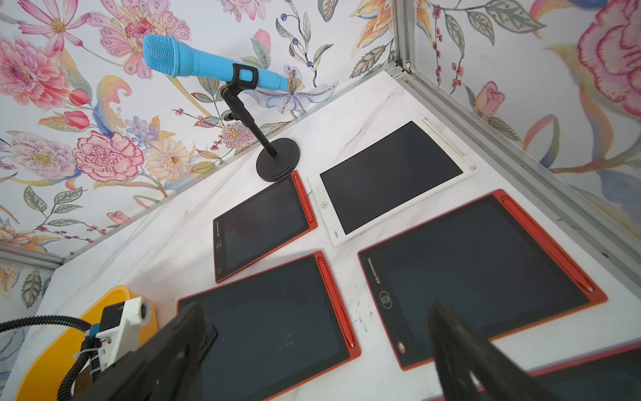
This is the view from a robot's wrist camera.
* **measured depth of pixel [342, 291]:** 33.8 centimetres.
* **farther of pixel [75, 248] and pixel [562, 242]:** Pixel [75, 248].
* **distance from pixel [75, 248] to pixel [421, 234]:** 100.4 centimetres.
